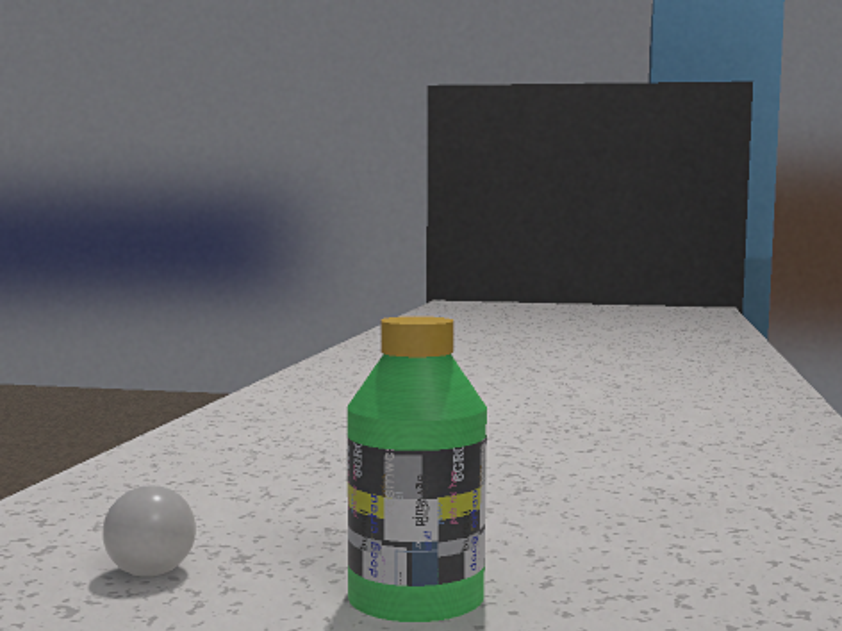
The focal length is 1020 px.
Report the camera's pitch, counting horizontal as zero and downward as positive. 6°.
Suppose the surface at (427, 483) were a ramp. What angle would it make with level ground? 90°.
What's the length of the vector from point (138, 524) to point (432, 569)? 0.13 m.
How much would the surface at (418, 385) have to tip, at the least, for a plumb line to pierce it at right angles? 56°.
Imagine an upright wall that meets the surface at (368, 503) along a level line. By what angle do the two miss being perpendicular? 90°.
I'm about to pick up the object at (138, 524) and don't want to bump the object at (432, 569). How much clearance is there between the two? 0.07 m.
